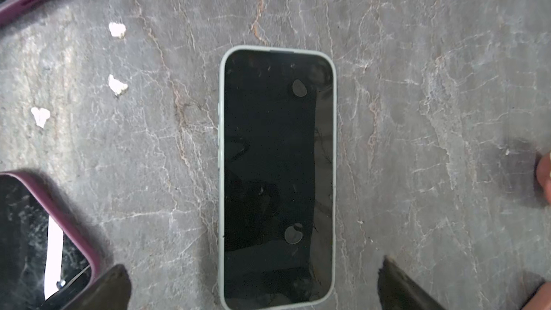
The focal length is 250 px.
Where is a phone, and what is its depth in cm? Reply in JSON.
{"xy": [278, 177], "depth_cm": 15.7}
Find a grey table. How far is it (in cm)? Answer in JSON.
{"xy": [425, 39], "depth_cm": 19.1}
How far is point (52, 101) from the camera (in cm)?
13.6
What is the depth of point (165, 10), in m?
0.149
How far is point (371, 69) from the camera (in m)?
0.181
